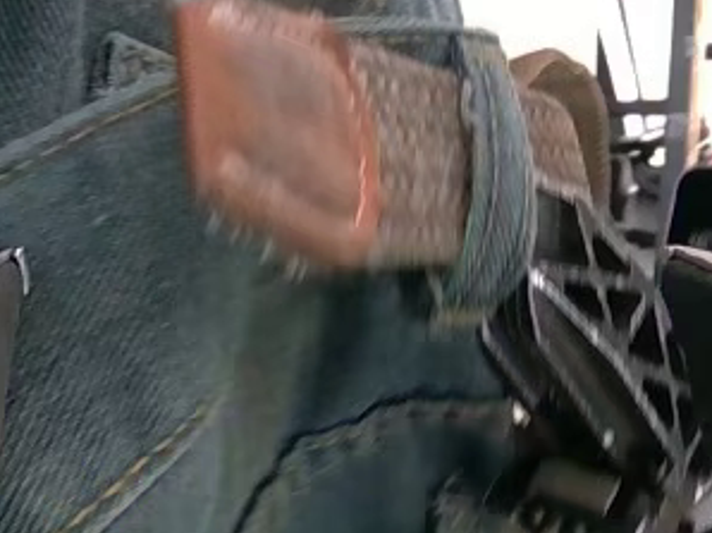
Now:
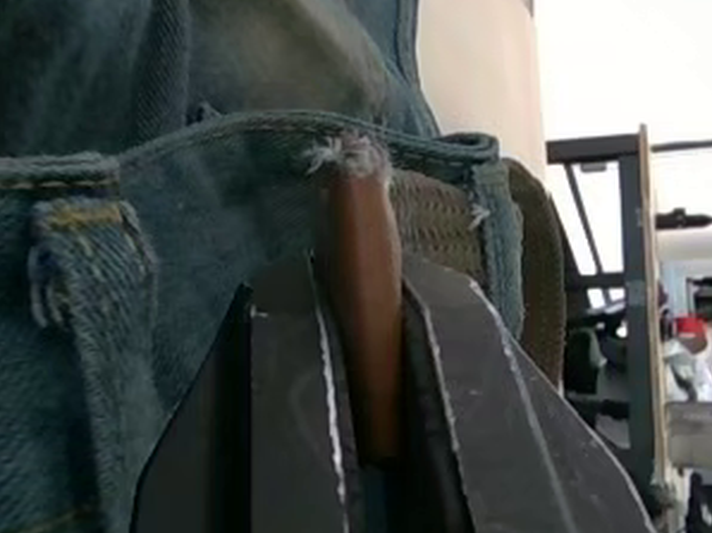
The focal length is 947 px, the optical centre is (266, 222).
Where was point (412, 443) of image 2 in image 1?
on the gripper
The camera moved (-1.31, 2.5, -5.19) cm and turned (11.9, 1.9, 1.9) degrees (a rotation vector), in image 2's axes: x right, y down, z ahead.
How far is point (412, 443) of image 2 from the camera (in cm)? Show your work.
Match in image 1: it moves with the camera, so can't triangulate
Estimated depth ≈ 7.2 cm
